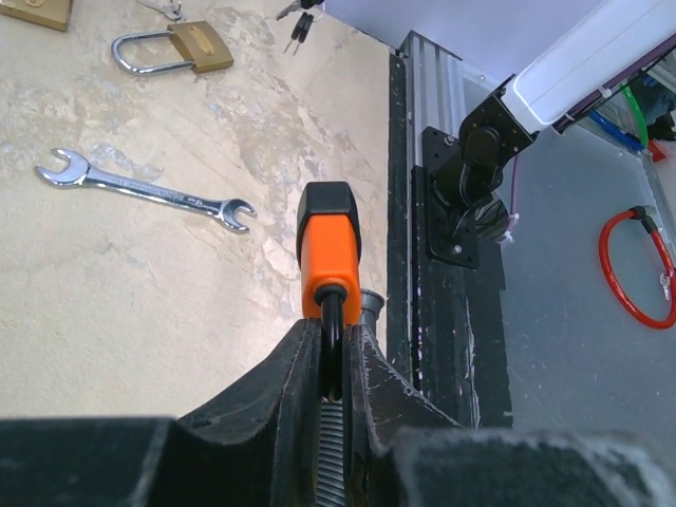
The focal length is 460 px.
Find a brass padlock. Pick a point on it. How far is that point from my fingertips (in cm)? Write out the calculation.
Where the fingertips would meet: pixel (335, 331), depth ≈ 14.8 cm
Brass padlock: pixel (201, 47), depth ≈ 47.2 cm
Forward = object depth − fingertip depth = 47.2 − 14.8 = 32.4 cm
Right of the fingertips ≈ -15.6 cm
Down from the fingertips ≈ -24.1 cm
Distance = √(forward² + right² + down²) = √(32.4² + (-15.6)² + (-24.1)²) = 43.3 cm
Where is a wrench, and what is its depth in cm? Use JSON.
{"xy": [79, 174], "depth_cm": 36.4}
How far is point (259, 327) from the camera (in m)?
0.386
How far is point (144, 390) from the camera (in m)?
0.324
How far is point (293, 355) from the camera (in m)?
0.105
